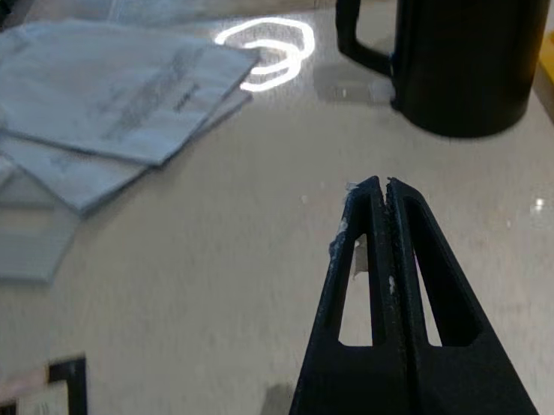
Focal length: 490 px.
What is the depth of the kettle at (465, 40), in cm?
42.8
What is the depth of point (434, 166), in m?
0.447
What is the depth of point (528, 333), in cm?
33.9
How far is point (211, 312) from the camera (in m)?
0.366
